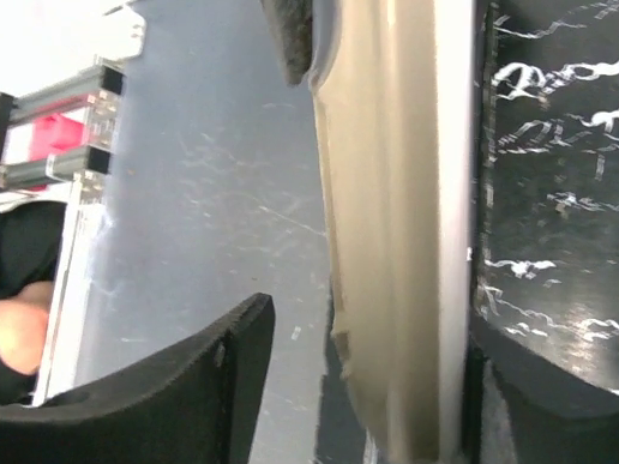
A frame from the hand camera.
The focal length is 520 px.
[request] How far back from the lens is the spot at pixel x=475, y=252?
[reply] 35.1 cm
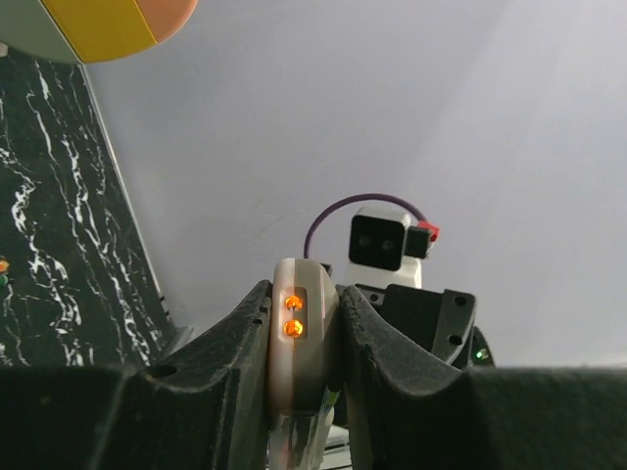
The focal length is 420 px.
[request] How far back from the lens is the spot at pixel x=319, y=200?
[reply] 74.5 cm
